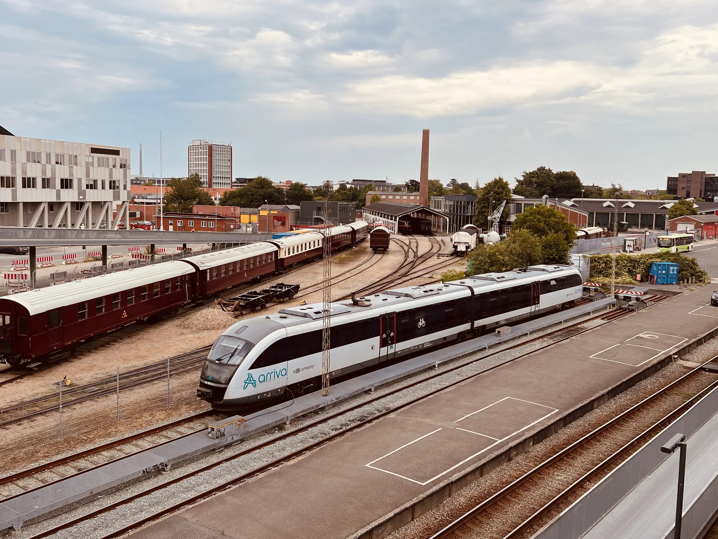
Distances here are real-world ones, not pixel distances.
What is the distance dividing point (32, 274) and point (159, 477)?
3307 cm

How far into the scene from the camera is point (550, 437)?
2145 centimetres

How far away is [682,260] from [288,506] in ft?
181

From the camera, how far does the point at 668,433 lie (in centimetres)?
1452

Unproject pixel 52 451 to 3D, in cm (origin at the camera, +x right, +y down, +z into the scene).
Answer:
(-982, 583, 1964)

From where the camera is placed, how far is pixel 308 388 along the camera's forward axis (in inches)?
947

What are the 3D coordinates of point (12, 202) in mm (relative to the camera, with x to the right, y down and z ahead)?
(-44539, -8672, 78158)

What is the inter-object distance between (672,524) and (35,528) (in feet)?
51.2

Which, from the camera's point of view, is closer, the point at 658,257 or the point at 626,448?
the point at 626,448

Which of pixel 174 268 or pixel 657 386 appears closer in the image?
pixel 657 386

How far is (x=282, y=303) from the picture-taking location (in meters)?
43.8

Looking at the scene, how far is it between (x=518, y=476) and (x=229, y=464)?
8.63 m

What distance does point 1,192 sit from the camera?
250 feet

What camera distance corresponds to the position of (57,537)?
1451 cm

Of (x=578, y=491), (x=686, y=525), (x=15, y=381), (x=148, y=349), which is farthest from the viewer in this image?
(x=148, y=349)

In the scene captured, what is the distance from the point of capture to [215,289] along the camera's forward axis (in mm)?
43877

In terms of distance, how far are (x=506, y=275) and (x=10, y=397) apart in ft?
91.6

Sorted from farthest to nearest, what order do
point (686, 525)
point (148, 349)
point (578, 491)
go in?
1. point (148, 349)
2. point (578, 491)
3. point (686, 525)

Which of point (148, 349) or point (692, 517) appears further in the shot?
point (148, 349)

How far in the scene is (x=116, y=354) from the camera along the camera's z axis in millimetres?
31641

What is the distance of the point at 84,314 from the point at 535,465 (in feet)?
74.0

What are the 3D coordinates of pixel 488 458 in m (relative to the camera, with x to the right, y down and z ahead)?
(3.91, 5.70, 18.54)

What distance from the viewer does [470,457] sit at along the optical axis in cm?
1908
